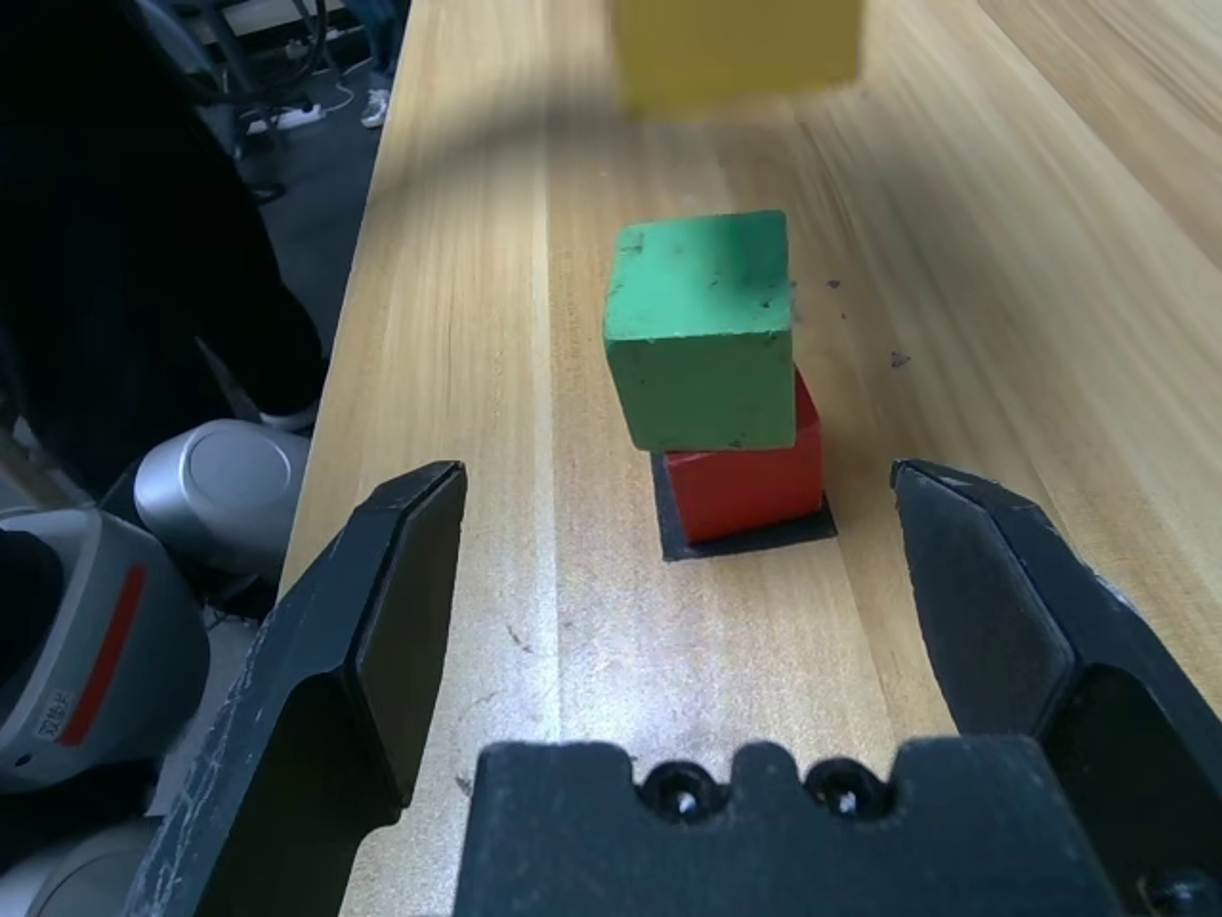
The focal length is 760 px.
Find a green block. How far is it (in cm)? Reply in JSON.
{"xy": [697, 323], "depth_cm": 16.2}
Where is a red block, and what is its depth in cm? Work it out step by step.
Pixel: (736, 491)
Edge pixels: (671, 477), (819, 438)
Span in the image = sqrt((819 - 671)**2 + (477 - 438)**2) = 153 px
Real span ~ 3.9 cm
Depth = focal length * real span / span in the image = 760 * 3.9 / 153 = 19.4 cm
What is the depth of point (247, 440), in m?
0.464
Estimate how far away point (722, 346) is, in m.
0.162
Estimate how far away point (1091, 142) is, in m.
0.291
